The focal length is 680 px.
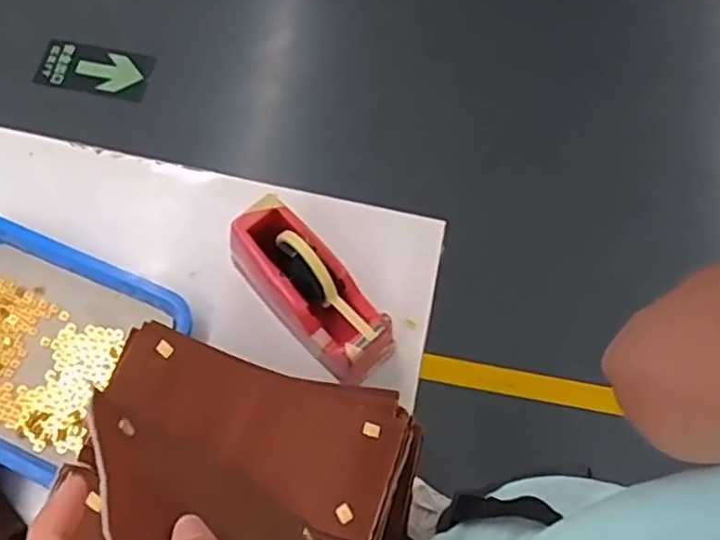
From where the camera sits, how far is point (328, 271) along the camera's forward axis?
65.4 centimetres

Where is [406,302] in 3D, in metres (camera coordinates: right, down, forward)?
(0.056, 0.042, 0.864)

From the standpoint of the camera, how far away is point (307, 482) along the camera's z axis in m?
0.56

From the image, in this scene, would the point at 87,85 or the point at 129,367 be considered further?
the point at 87,85

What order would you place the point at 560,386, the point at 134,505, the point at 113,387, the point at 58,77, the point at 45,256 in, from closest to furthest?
the point at 134,505
the point at 113,387
the point at 45,256
the point at 560,386
the point at 58,77

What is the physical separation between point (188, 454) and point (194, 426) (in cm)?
2.4

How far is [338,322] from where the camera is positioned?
677 millimetres

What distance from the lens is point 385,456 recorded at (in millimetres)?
573

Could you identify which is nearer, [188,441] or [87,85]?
[188,441]

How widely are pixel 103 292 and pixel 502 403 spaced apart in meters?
0.96

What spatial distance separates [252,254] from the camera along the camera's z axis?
675 millimetres

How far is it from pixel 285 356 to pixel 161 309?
140 millimetres

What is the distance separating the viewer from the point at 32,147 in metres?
0.77

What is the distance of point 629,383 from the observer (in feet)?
1.06

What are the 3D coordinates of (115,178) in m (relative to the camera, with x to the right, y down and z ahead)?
(-0.289, -0.107, 0.783)

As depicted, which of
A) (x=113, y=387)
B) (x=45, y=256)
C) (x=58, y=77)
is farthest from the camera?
(x=58, y=77)

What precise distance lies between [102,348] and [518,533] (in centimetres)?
44.8

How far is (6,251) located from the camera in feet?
2.36

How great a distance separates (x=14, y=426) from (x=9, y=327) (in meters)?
0.10

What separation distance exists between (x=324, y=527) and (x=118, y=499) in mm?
293

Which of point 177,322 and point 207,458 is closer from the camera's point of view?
point 207,458

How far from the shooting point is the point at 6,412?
26.06 inches

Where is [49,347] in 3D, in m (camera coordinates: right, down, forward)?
(-0.326, 0.081, 0.690)
